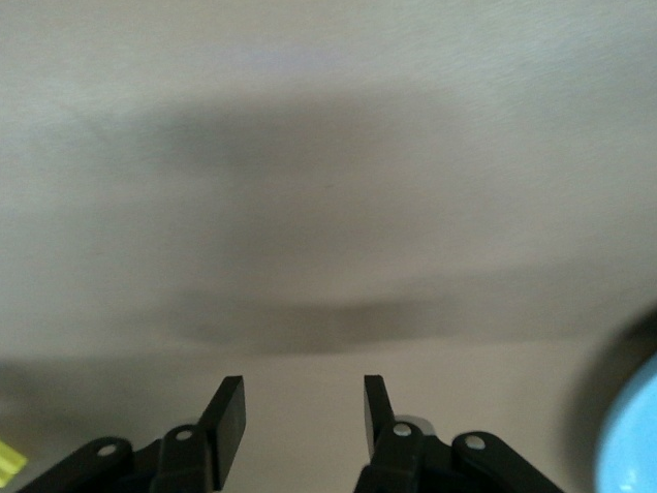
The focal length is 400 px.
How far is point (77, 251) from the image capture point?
21.0 cm

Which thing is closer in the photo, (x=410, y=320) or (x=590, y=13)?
(x=590, y=13)

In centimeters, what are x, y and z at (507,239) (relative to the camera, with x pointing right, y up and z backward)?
(8.2, 0.3, -18.2)

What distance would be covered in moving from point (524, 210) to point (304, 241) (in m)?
0.101

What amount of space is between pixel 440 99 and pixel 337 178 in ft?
0.178

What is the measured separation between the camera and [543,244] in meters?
0.181

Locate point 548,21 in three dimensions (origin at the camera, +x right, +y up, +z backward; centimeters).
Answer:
(8.3, 8.6, -15.0)

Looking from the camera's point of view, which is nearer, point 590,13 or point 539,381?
point 590,13

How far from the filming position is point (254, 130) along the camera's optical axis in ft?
0.582

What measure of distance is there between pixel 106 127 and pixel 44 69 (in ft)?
0.114

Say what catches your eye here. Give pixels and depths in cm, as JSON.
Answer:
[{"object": "blue plate", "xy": [636, 443], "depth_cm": 19.7}]

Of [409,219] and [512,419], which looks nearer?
[409,219]

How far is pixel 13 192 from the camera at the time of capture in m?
0.202

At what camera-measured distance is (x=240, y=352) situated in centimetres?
22.1

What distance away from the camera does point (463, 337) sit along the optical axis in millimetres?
202

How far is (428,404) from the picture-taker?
219mm

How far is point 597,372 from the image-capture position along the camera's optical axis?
0.654 ft

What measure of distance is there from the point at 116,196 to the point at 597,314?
0.241 metres
